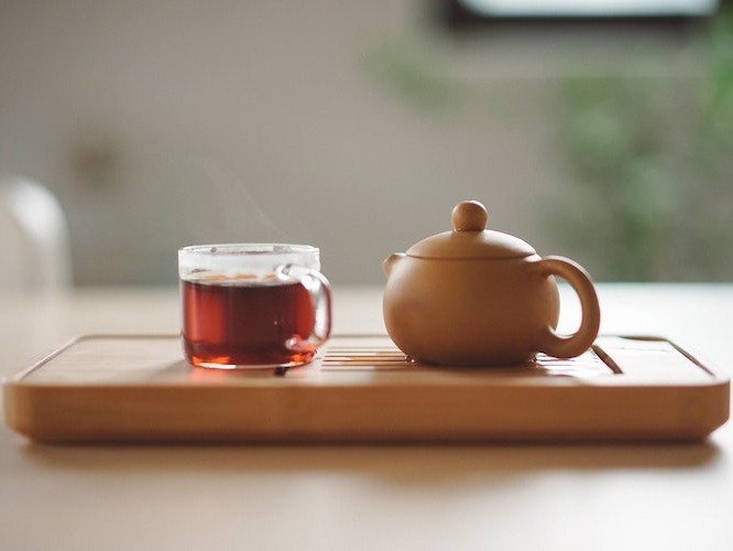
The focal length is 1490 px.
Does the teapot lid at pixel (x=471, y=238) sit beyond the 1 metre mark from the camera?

No.

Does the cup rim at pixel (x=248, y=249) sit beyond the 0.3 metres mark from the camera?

Yes.

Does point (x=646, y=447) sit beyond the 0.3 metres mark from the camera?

Yes.

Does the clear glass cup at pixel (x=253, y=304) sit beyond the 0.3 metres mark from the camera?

Yes.

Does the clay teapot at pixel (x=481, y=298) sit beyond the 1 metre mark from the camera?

No.

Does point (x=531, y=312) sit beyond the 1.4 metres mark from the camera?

No.

